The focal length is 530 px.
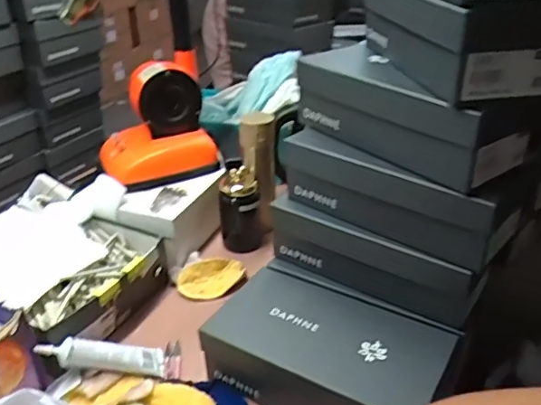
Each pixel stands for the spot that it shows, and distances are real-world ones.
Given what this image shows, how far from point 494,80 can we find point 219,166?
0.605 meters

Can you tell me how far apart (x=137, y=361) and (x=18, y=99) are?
0.699 m

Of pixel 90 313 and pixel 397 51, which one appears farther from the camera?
pixel 90 313

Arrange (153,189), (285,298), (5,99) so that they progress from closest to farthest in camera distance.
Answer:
(285,298)
(153,189)
(5,99)

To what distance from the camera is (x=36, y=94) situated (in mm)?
1115

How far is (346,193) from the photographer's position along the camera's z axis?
2.275 ft

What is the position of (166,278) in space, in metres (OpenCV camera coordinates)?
(-0.181, 0.133, 0.914)

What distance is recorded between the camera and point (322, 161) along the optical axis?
2.287 feet

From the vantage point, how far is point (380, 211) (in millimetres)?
667

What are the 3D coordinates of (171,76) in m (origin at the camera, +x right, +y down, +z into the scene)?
(-0.181, -0.231, 0.958)

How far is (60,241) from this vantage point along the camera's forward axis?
0.893 m

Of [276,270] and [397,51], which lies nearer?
[397,51]

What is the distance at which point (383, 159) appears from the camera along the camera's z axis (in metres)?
0.658

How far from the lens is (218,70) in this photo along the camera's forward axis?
2027 mm

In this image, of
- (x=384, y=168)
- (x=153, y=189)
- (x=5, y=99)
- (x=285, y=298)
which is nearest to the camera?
(x=384, y=168)

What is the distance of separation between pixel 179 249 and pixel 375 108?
17.63 inches

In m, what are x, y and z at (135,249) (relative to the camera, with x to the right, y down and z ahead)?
(-0.239, 0.084, 0.924)

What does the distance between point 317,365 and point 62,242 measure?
1.633ft

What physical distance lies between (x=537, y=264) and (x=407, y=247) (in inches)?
12.82

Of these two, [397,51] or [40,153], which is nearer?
[397,51]

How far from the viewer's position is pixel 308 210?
740mm

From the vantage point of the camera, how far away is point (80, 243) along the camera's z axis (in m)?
0.884

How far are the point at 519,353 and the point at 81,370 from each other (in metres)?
0.676
